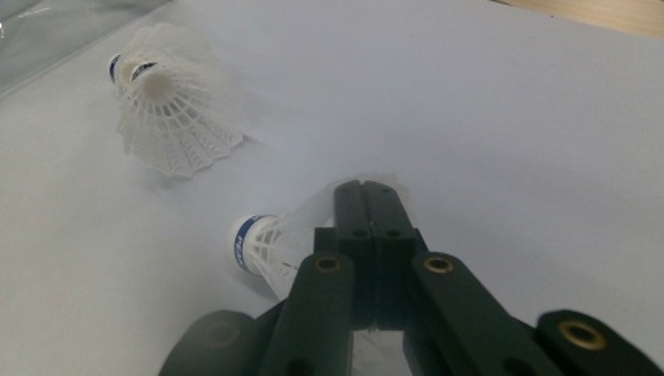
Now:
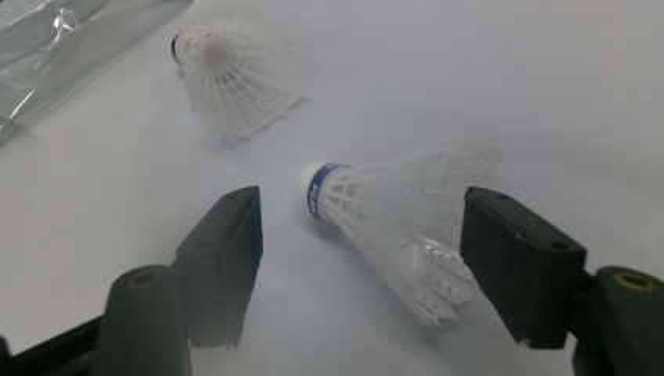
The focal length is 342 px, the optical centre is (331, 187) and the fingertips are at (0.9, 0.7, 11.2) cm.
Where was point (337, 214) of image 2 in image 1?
[259, 263]
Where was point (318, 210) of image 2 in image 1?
[244, 262]
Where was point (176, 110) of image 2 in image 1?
[111, 138]
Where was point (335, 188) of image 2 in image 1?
[258, 238]
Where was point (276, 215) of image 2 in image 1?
[212, 267]
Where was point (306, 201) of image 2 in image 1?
[233, 254]
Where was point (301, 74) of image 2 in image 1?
[247, 111]
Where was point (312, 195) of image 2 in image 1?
[238, 247]
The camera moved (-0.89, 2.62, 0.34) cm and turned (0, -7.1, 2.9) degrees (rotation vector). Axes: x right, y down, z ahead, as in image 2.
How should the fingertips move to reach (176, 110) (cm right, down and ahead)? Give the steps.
Same point in image 1: (111, 138)
Lens distortion: small
With the camera's turn undone = (111, 138) rotated by (0, 7.1, -2.9) degrees = (165, 151)
Shift in y = 151 - 110 = 41 px
Pixels from centre = 151 - 187 = -36 px
Depth = (focal length · move down - pixels from centre · move ahead) / shift = (342 · 2.62 - (-36) · 0.34) / 41 = (896.04 - (-12.24)) / 41 = 908.28 / 41 = 22.2 cm
Right of the camera = (x - centre x) · depth / focal length = (176 - 331) · 22.2 / 342 = -10.1 cm
Down from the camera = (y - centre y) · depth / focal length = (110 - 187) · 22.2 / 342 = -5.0 cm
Offset = (right, down, depth) - fingertips = (-10.1, -5.0, 22.2) - (0.9, 0.7, 11.2) = (-11.0, -5.7, 11.0) cm
Would the fingertips close on that exact spot? no
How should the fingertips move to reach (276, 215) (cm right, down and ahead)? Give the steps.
Same point in image 1: (212, 267)
Lens distortion: small
With the camera's turn undone = (212, 267) rotated by (0, 7.1, -2.9) degrees = (262, 269)
Shift in y = 269 - 215 = 54 px
Pixels from centre = 269 - 187 = 82 px
Depth = (focal length · move down - pixels from centre · move ahead) / shift = (342 · 2.62 - 82 · 0.34) / 54 = (896.04 - 27.88) / 54 = 868.16 / 54 = 16.1 cm
Right of the camera = (x - centre x) · depth / focal length = (276 - 331) · 16.1 / 342 = -2.6 cm
Down from the camera = (y - centre y) · depth / focal length = (215 - 187) · 16.1 / 342 = 1.3 cm
Offset = (right, down, depth) - fingertips = (-2.6, 1.3, 16.1) - (0.9, 0.7, 11.2) = (-3.5, 0.6, 4.9) cm
Would the fingertips close on that exact spot? no
